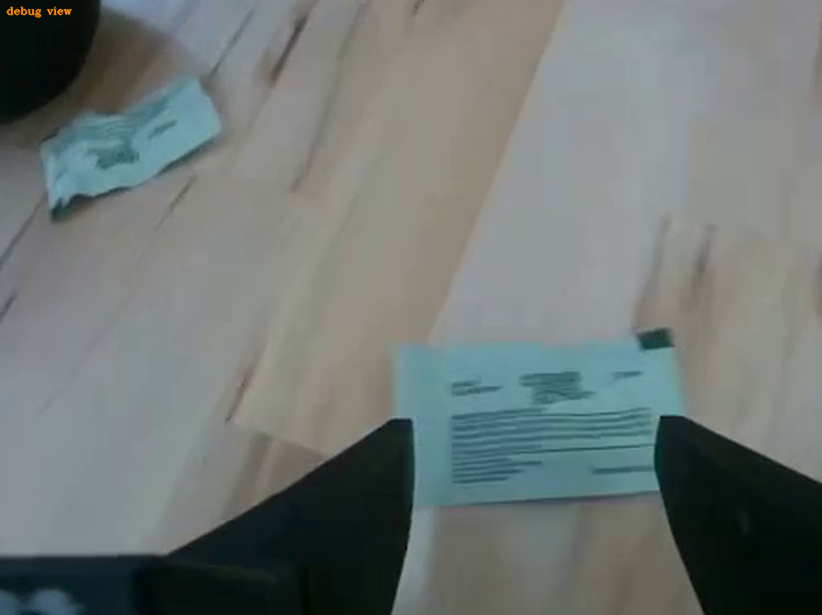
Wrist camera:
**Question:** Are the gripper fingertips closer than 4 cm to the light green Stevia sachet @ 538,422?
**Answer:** yes

